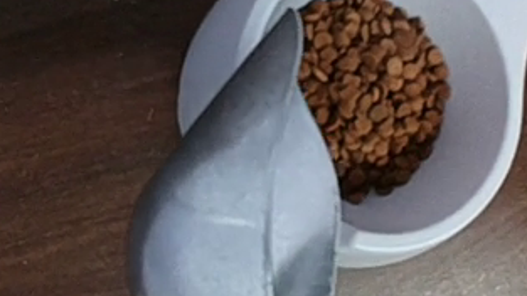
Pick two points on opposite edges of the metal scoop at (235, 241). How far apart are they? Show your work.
Physical size ≈ 3.8 cm
Edge pixels: (132, 233), (333, 250)
Size in pixels = √((333 − 132)² + (250 − 233)²) = 202 px
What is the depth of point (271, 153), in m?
0.10
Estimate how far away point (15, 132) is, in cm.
23.4
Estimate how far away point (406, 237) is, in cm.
22.7
